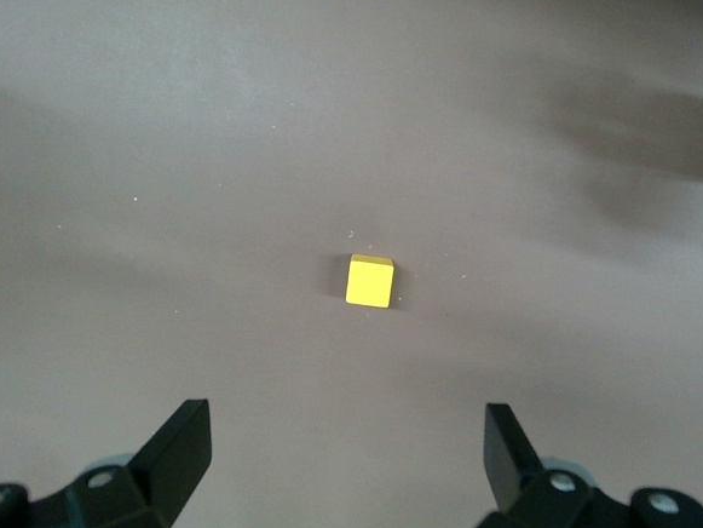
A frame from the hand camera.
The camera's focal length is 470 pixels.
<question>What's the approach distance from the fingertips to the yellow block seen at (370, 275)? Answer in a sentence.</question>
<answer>The along-axis distance from the fingertips to the yellow block seen at (370, 275) works out to 37.1 centimeters.</answer>
